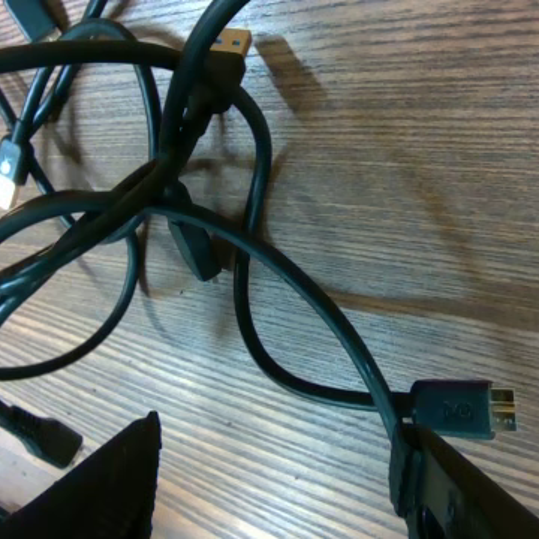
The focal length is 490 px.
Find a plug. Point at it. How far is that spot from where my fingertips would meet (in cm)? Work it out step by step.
Where the fingertips would meet: at (281, 446), depth: about 9.5 cm
Plug: at (464, 409), depth: about 12.5 cm
Forward = object depth - fingertip depth = 12.5 - 9.5 = 3.0 cm
Right of the fingertips: about 4.7 cm
Down from the fingertips: about 0.2 cm
Total distance = sqrt(forward^2 + right^2 + down^2) = sqrt(3.0^2 + 4.7^2 + 0.2^2) = 5.6 cm
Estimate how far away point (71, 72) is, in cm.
21.1
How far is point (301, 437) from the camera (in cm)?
21.2
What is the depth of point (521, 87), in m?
0.13
